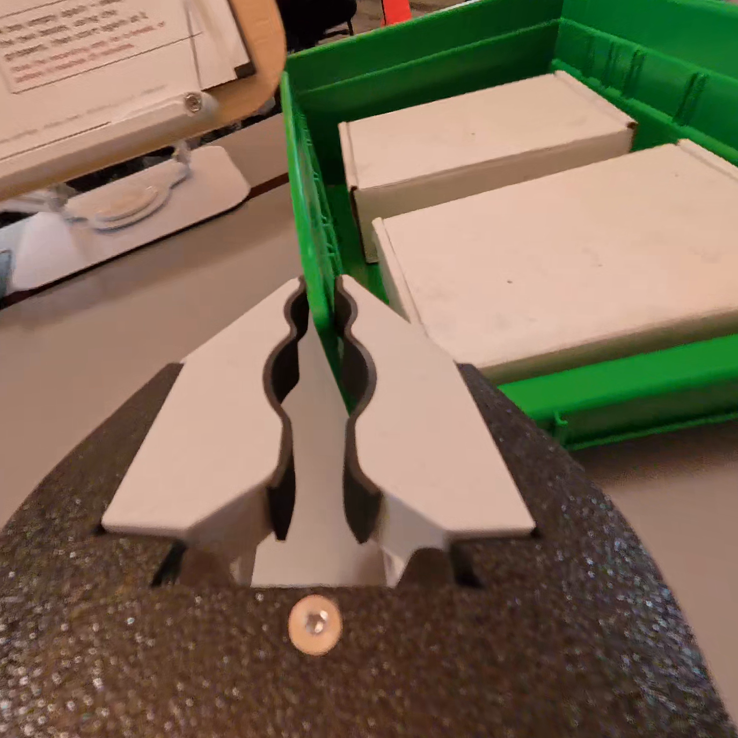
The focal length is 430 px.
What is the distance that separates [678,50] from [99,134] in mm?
337

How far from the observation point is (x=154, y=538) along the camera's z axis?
6.2cm

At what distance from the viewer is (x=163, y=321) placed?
283 mm

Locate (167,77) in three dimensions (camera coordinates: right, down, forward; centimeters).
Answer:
(-14.1, -20.3, 26.5)

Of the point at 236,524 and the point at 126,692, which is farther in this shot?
the point at 236,524

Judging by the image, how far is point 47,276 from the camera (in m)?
0.336

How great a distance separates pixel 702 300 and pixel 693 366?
0.100 ft

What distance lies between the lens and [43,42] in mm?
237

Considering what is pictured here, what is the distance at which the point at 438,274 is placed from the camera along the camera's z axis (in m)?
0.193

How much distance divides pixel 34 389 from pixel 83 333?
0.050 m

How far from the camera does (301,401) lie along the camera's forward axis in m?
0.228

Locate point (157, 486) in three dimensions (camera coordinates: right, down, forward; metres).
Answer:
(-0.035, 0.018, 0.068)

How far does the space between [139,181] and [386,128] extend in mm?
292

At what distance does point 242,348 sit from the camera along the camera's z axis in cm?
9.9

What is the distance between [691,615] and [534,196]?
174mm

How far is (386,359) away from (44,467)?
22.4cm

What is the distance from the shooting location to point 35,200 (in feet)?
1.136

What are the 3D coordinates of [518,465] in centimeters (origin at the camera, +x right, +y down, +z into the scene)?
(2.4, 1.6, 7.9)

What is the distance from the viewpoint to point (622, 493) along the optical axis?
0.183 m
